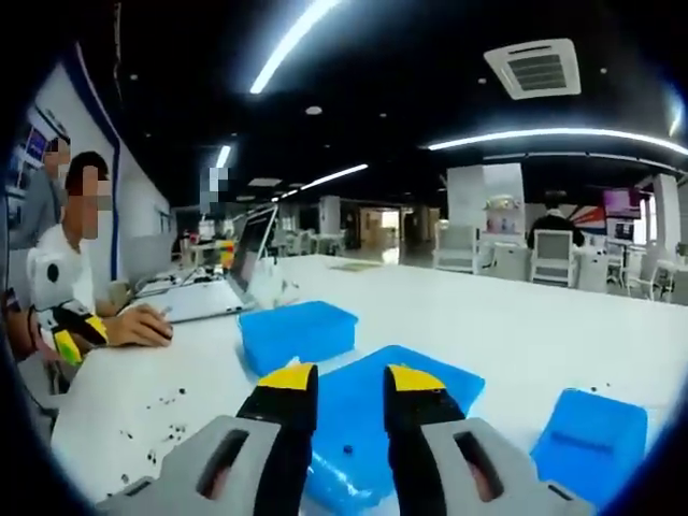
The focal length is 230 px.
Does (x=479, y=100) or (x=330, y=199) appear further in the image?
(x=330, y=199)

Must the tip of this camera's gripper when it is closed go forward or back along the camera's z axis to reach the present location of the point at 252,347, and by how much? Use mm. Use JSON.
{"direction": "forward", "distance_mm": 128}

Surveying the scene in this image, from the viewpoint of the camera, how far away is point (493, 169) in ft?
10.191

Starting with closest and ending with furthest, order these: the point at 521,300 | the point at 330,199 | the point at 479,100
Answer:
1. the point at 521,300
2. the point at 479,100
3. the point at 330,199

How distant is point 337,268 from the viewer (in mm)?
1098

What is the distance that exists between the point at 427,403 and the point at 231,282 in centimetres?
74.8

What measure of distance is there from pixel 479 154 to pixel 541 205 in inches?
66.37

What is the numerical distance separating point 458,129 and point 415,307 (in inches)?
137.53

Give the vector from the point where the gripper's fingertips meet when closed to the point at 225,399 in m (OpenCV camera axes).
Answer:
(-0.157, 0.109, 0.073)

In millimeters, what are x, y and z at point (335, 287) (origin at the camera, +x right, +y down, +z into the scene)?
(-42, 90, 725)

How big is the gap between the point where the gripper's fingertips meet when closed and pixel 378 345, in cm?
23.9

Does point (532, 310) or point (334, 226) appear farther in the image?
point (334, 226)

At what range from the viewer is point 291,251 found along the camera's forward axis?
4.868 metres

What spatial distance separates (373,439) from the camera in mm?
159

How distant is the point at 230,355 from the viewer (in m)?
0.303

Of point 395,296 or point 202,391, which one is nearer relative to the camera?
point 202,391

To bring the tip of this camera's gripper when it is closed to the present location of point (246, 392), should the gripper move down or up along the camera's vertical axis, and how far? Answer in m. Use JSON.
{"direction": "down", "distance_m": 0.106}

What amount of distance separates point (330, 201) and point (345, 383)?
4656mm

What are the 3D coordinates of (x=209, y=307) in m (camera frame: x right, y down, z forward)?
(-0.351, 0.121, 0.483)

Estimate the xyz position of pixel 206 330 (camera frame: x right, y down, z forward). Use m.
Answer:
(-0.286, 0.143, 0.376)

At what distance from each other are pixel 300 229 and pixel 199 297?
4.450m

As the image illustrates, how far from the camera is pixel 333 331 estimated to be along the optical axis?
12.23 inches

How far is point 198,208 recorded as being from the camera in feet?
14.842

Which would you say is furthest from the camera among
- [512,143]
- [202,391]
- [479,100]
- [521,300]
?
[512,143]

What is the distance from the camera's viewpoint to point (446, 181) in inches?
172.77

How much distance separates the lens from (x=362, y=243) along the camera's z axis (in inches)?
181.79
